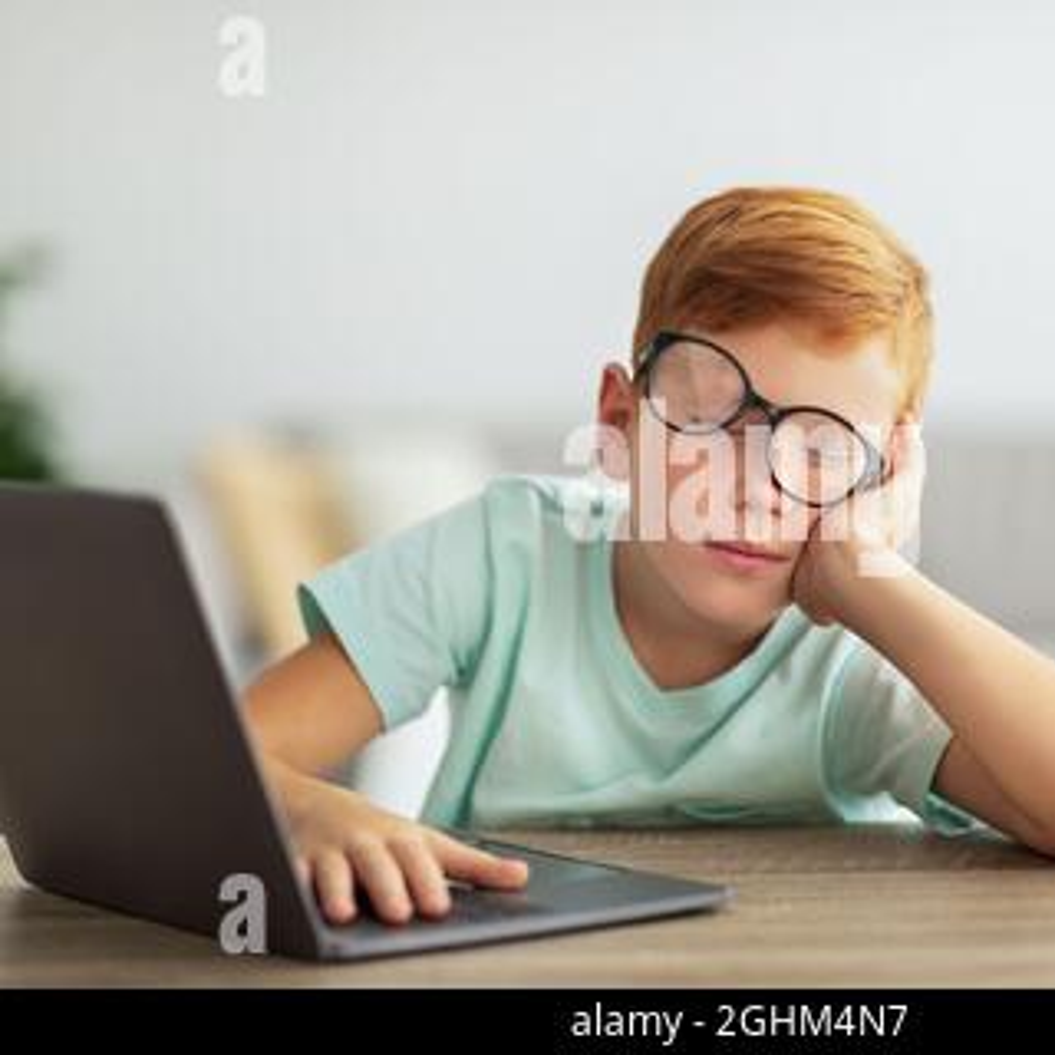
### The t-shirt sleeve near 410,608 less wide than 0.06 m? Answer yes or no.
No

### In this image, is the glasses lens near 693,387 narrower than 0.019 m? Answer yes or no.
No

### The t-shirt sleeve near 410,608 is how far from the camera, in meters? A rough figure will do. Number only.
2.1

